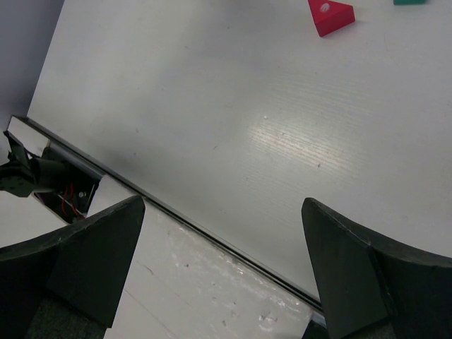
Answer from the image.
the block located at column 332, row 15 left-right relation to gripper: right
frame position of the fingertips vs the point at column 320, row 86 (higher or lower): lower
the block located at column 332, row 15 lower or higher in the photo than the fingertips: higher
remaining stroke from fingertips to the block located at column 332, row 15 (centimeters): 24.4
